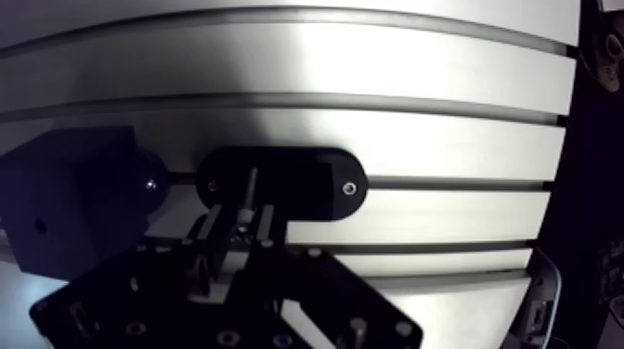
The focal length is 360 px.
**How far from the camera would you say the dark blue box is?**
Approximately 150 mm.

